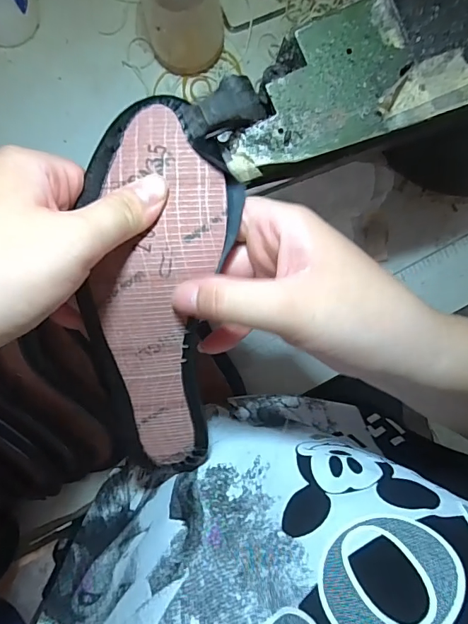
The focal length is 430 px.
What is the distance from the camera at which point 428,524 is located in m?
0.190

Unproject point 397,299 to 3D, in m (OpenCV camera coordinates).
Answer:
(0.073, -0.005, 0.191)

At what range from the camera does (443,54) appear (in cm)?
22.4

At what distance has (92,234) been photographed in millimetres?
171

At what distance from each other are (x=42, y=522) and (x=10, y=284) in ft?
1.125

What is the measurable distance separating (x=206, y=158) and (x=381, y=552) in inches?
7.76

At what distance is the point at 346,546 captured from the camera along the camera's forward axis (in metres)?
0.192

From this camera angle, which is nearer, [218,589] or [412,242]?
[218,589]

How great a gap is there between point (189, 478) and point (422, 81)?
0.889 ft

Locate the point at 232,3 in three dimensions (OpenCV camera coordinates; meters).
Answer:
(-0.001, -0.276, 0.385)

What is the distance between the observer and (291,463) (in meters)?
0.255

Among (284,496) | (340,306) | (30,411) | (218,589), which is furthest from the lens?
(30,411)

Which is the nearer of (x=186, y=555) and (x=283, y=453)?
(x=186, y=555)

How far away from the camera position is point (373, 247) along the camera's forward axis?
0.413 metres

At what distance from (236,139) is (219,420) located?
0.696 feet

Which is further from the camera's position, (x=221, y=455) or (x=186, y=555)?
(x=221, y=455)

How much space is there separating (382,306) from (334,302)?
0.022 meters

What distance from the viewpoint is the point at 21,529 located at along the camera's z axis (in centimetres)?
40.2

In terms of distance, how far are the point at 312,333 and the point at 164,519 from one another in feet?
0.513

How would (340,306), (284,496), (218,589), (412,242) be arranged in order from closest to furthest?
(340,306)
(218,589)
(284,496)
(412,242)

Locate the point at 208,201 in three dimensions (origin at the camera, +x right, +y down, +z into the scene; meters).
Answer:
(-0.012, -0.055, 0.214)

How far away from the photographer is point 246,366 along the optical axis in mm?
442

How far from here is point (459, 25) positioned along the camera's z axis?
22.3 cm
